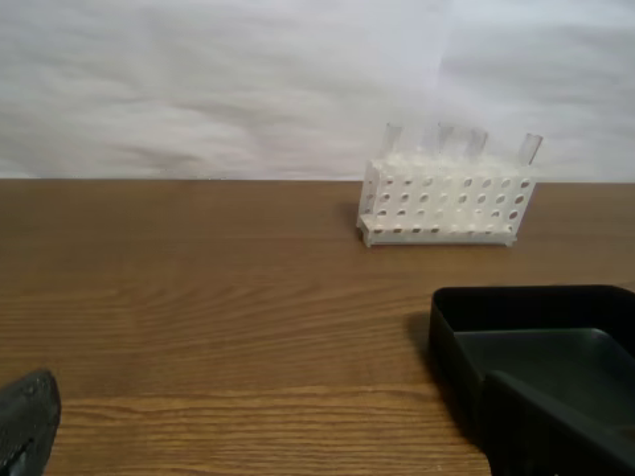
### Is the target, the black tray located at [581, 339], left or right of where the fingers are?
right

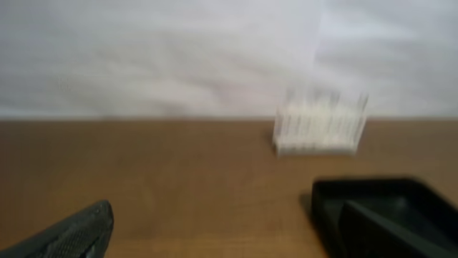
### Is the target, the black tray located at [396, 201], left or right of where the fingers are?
right

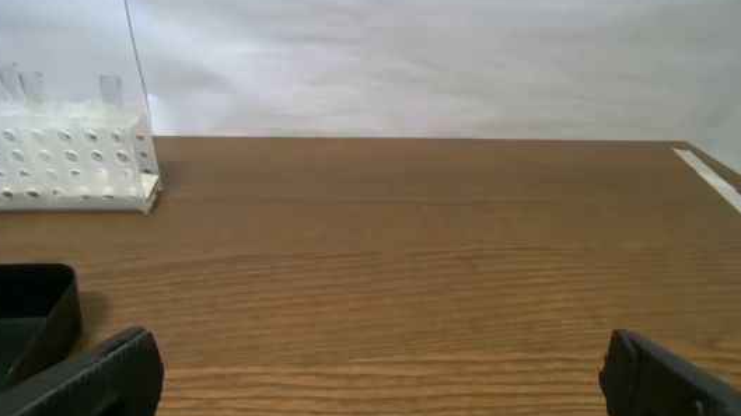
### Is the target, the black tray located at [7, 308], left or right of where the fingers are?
left

